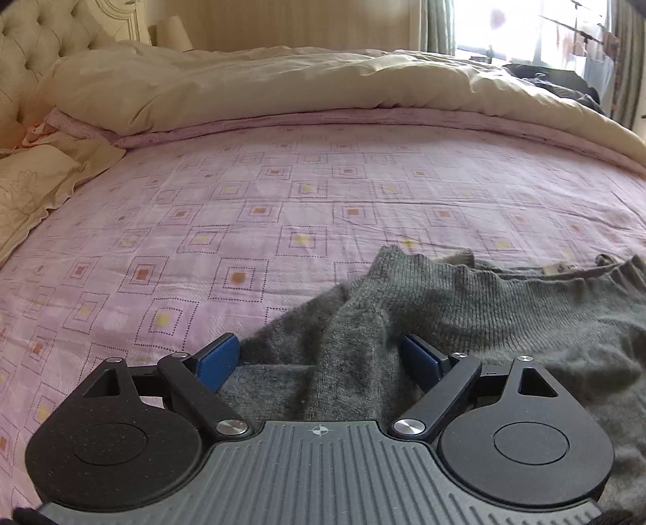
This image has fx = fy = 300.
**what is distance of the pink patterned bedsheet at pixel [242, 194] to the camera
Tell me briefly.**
Close to 27 cm.

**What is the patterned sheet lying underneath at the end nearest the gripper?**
A crumpled knitted garment is lying on top of the sheet there.

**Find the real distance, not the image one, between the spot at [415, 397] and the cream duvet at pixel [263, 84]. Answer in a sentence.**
They're about 47 cm apart.

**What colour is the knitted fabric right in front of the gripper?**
Dark grey

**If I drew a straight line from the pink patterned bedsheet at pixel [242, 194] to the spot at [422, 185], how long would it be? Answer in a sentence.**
It's about 17 cm.

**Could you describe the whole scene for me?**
A gripper with two dark jaws reaches toward a crumpled grey knitted garment on a bed. The bed has a pinkish-lilac sheet printed with small squares, and a cream cover is bunched up across the far side. Behind it are a tufted headboard on the left and a bright window with curtains on the right.

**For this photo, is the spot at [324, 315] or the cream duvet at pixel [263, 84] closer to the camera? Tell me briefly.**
The spot at [324, 315], it seems.

